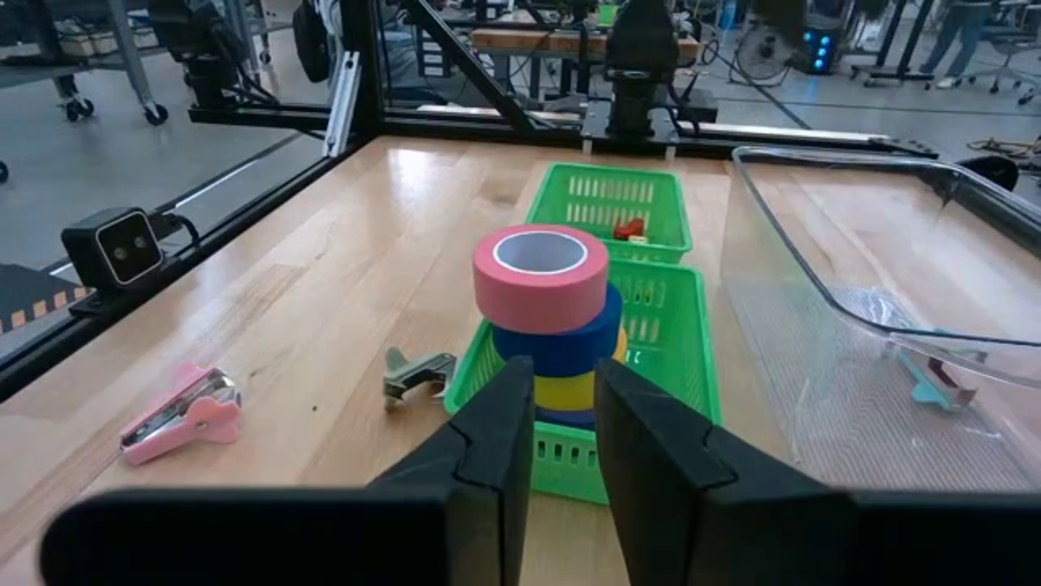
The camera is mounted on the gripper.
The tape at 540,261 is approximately 0.06m in width.
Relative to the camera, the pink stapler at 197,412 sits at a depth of 0.26m.
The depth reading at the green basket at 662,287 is 0.33m.
